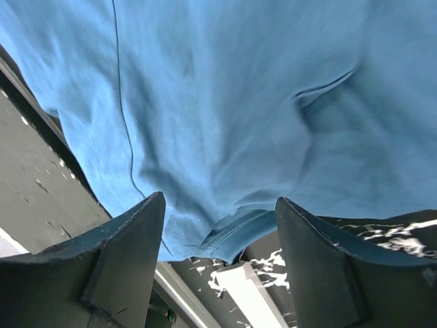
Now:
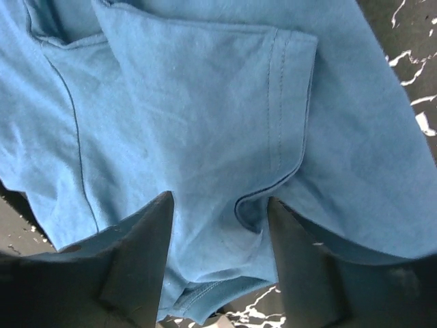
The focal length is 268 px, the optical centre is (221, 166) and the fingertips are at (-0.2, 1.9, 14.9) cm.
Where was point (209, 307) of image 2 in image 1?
[239, 244]
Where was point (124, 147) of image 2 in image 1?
[164, 63]
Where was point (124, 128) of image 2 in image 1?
[166, 41]
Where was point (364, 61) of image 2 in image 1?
out of view
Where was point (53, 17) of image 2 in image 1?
out of view
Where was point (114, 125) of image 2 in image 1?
[155, 38]
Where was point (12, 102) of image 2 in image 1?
[51, 7]
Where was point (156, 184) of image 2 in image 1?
[194, 107]
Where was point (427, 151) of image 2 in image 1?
out of view
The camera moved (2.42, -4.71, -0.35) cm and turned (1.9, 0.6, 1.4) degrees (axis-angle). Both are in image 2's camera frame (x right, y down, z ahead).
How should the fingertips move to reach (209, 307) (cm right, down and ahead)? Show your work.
In image 1: (239, 244)
Lens distortion: small
With the camera's turn undone = (239, 244) rotated by (-1.9, -0.6, -1.4) degrees = (238, 253)
Disparity in y = 253 − 307 = -54 px
Pixels from centre = 253 − 166 = 87 px
Depth = (focal length × move down − pixels from centre × move ahead) / disparity = (268 × (-4.71) − 87 × (-0.35)) / (-54) = (-1262.28 − (-30.45)) / (-54) = -1231.83 / (-54) = 22.8 cm
Right of the camera = (x − centre x) × depth / focal length = (209 − 221) × 22.8 / 268 = -1.0 cm
Down from the camera = (y − centre y) × depth / focal length = (307 − 166) × 22.8 / 268 = 12.0 cm
Offset = (right, down, depth) − fingertips = (-1.0, 12.0, 22.8) − (-0.2, 1.9, 14.9) = (-0.8, 10.1, 7.9) cm
Between the fingers? no
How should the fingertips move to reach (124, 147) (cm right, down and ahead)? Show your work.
In image 1: (164, 63)
Lens distortion: small
With the camera's turn undone = (164, 63) rotated by (-1.9, -0.6, -1.4) degrees = (159, 74)
Disparity in y = 74 − 147 = -73 px
Pixels from centre = 74 − 166 = -92 px
Depth = (focal length × move down − pixels from centre × move ahead) / disparity = (268 × (-4.71) − (-92) × (-0.35)) / (-73) = (-1262.28 − 32.2) / (-73) = -1294.48 / (-73) = 17.7 cm
Right of the camera = (x − centre x) × depth / focal length = (124 − 221) × 17.7 / 268 = -6.4 cm
Down from the camera = (y − centre y) × depth / focal length = (147 − 166) × 17.7 / 268 = -1.3 cm
Offset = (right, down, depth) − fingertips = (-6.4, -1.3, 17.7) − (-0.2, 1.9, 14.9) = (-6.2, -3.2, 2.8) cm
Between the fingers? no
